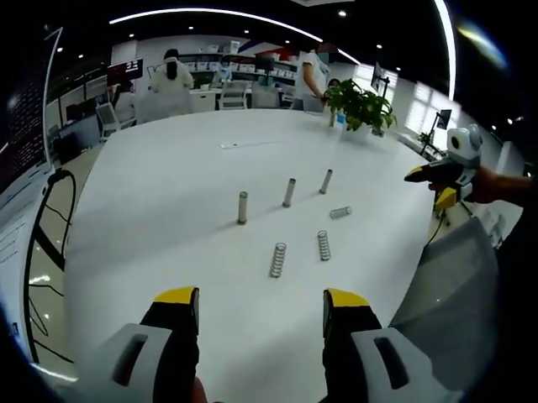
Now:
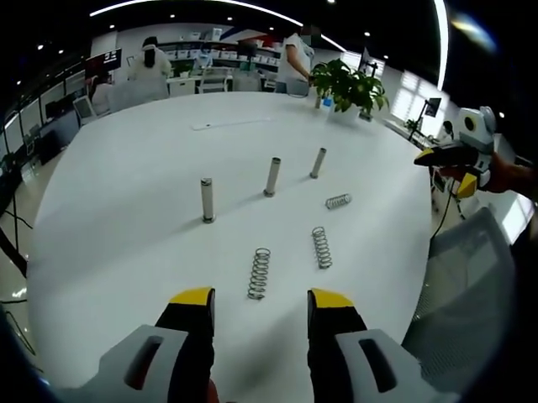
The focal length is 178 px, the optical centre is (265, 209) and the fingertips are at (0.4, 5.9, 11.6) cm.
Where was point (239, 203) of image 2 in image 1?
[264, 212]
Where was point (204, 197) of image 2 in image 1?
[241, 206]
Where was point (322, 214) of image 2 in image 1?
[326, 222]
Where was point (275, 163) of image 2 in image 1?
[291, 182]
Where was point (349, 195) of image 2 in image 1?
[350, 207]
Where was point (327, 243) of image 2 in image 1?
[328, 243]
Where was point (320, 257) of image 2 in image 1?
[322, 252]
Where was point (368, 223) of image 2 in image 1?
[364, 230]
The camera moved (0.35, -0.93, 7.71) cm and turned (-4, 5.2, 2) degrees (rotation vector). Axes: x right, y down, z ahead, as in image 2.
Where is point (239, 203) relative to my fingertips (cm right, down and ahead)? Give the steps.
Same point in image 1: (264, 212)
Lens distortion: small
With the camera's turn undone = (264, 212) rotated by (4, -5.2, -2) degrees = (248, 200)
Shift in x = 248 - 239 = 9 px, too small to triangulate
Depth by eye: about 23.4 cm
Right of the camera = (x - centre x) * depth / focal length = (239 - 265) * 23.4 / 178 = -3.4 cm
Down from the camera = (y - centre y) * depth / focal length = (203 - 209) * 23.4 / 178 = -0.8 cm
From the fingertips = (right, down, depth) - fingertips = (-3.4, -0.8, 23.4) - (0.4, 5.9, 11.6) = (-3.8, -6.7, 11.8) cm
Between the fingers? no
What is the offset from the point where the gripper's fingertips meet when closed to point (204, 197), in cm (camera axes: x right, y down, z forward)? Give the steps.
Same point in image 1: (241, 206)
Lens distortion: too large to triangulate
Depth by eye: about 17.7 cm
Right of the camera: about -6.3 cm
Down from the camera: about -1.2 cm
From the fingertips = (right, down, depth) - fingertips = (-6.3, -1.2, 17.7) - (0.4, 5.9, 11.6) = (-6.7, -7.1, 6.1) cm
Between the fingers? no
